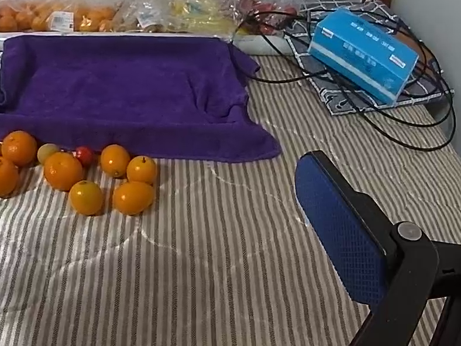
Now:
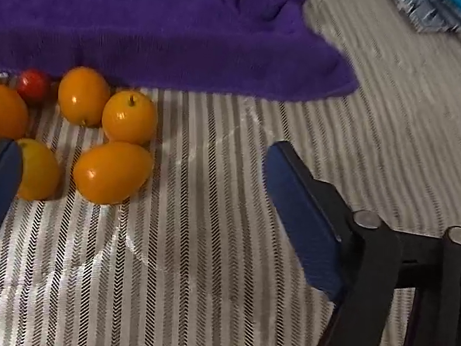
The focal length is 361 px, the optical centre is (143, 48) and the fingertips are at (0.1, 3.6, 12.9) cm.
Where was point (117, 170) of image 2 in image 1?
[137, 195]
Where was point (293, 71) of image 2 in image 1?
[234, 144]
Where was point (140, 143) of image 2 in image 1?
[148, 183]
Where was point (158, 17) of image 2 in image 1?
[157, 117]
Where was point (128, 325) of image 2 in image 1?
[144, 275]
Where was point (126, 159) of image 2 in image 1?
[141, 190]
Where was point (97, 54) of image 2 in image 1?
[121, 137]
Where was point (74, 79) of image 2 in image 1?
[109, 151]
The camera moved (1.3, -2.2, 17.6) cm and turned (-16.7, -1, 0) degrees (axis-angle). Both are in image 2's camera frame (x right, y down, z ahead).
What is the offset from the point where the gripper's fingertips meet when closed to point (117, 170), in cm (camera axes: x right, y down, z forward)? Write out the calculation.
Same point in image 1: (137, 195)
Lens distortion: too large to triangulate
Depth ~ 17.3 cm
Right of the camera ~ -1.3 cm
Down from the camera ~ 6.1 cm
From the fingertips = (right, down, depth) - fingertips = (-1.3, 6.1, 17.3) - (0.1, 3.6, 12.9) = (-1.4, 2.5, 4.4) cm
Is that point where the fingertips would close? no
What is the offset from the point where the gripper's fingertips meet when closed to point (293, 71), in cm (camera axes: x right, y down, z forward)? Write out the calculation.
Same point in image 1: (234, 144)
Lens distortion: large, but it has little effect on this depth
Corrected for the turn = (234, 144) rotated by (16.7, 1, 0) degrees = (238, 37)
Disparity in x = 238 - 293 = -55 px
Pixels from centre = 238 - 143 = 95 px
Depth = (focal length * move right - pixels from centre * move ahead) / disparity = (361 * 1.3 - 95 * 17.6) / (-55) = (469.3 - 1672) / (-55) = -1202.7 / (-55) = 21.9 cm
Right of the camera ~ 9.7 cm
Down from the camera ~ 1.5 cm
From the fingertips = (right, down, depth) - fingertips = (9.7, 1.5, 21.9) - (0.1, 3.6, 12.9) = (9.6, -2.1, 9.0) cm
Is that point where the fingertips would close? no
